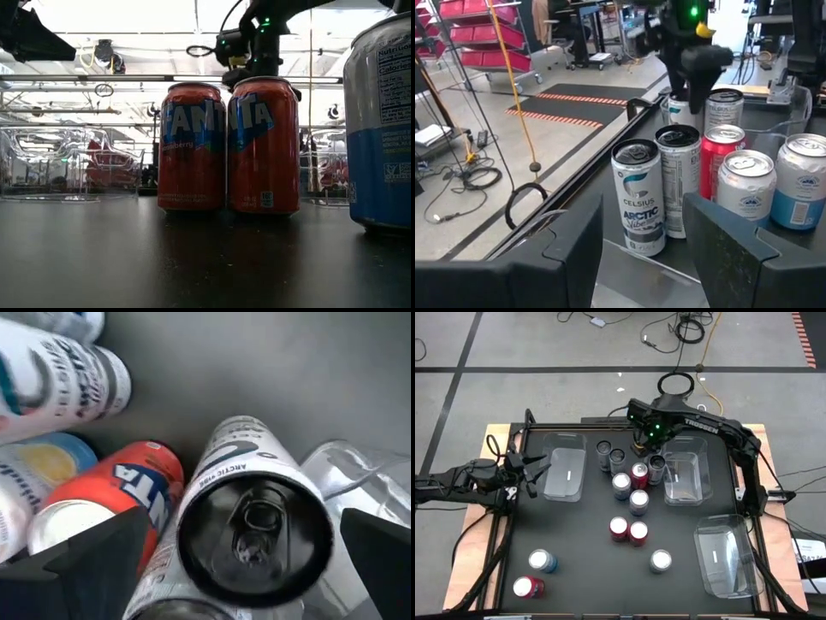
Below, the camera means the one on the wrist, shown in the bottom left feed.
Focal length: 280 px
**Question:** How far should the end effector advance along its axis to be level with the red Fanta can located at <129, 486>, in cm?
**Answer:** 4.8

**Question:** Does reaching the blue-and-silver can located at <25, 470> mean moving the hand left or right?
**Answer:** left

**Question:** How far apart sideways are the gripper tips and the red Fanta can located at <129, 486>, and in what direction, in cm? Positive means right.
**Answer:** -6.1

**Question:** How far are the tips of the gripper jaws from the tall white can located at <243, 525>, in cm?
**Answer:** 1.0

**Question:** What is the depth gap between the gripper fingertips and the blue-and-silver can located at <25, 470>, along the approach direction only, in cm?
**Answer:** 6.1

